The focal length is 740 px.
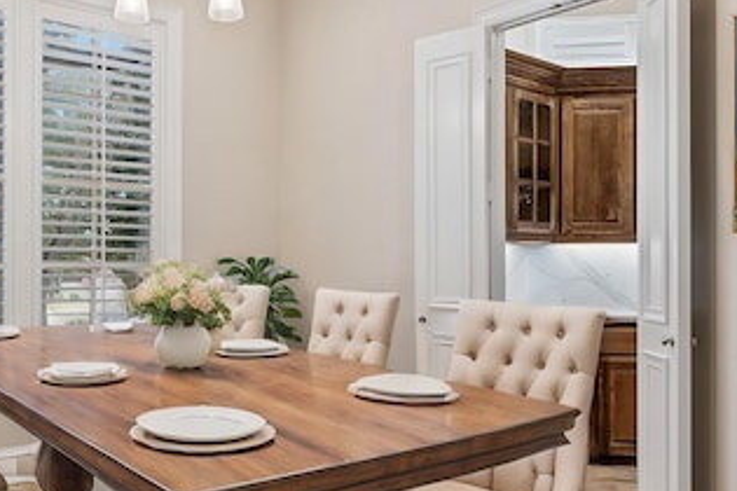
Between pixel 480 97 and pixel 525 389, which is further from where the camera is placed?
pixel 480 97

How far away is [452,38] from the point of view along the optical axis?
4070mm

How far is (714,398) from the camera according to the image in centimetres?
299

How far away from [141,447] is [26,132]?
125 inches

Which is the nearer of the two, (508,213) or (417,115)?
(417,115)

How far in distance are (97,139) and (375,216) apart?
1756 mm

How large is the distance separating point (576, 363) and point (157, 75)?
345 cm

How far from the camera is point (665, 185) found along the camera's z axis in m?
3.06

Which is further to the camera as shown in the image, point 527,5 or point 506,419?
point 527,5

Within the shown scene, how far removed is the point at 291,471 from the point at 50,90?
11.7 ft

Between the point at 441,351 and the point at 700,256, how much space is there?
1.40m

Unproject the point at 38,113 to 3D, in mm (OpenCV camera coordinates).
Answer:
(-1882, -753, 4022)

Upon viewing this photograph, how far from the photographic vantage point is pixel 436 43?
13.6ft

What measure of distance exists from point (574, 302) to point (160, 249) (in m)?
3.00

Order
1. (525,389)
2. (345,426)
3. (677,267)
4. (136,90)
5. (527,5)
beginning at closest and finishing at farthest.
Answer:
(345,426) → (525,389) → (677,267) → (527,5) → (136,90)

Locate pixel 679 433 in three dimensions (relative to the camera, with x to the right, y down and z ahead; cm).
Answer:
(113, 70, 291)

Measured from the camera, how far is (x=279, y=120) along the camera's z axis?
533 centimetres

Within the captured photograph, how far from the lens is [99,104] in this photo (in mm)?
4328

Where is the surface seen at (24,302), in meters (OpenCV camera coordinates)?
(-1.94, 0.32, 3.94)

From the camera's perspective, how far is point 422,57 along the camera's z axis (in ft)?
13.8

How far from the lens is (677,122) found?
2985mm

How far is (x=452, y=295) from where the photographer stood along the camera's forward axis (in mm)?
4012

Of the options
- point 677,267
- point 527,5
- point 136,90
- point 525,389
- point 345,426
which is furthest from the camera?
point 136,90
